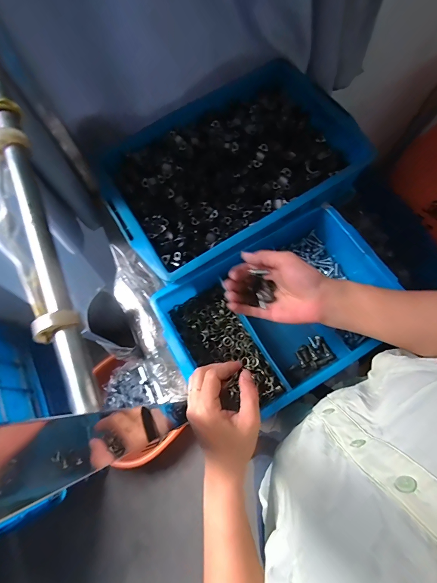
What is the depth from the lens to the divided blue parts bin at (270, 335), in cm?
50.9
